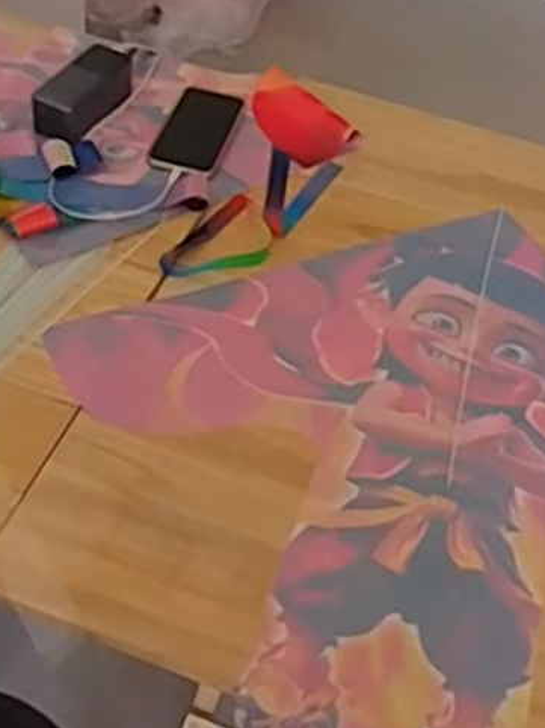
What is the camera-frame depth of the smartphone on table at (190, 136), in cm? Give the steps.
Edges: (218, 92), (179, 170)
Actual size across the line of sight ≈ 9.8 cm
Apparent size = √((218 - 179)² + (170 - 92)²) = 87 px
Focal length ≈ 990 px
Distance from the camera = focal length × actual size / apparent size = 990 × 9.8 / 87 = 111.5 cm
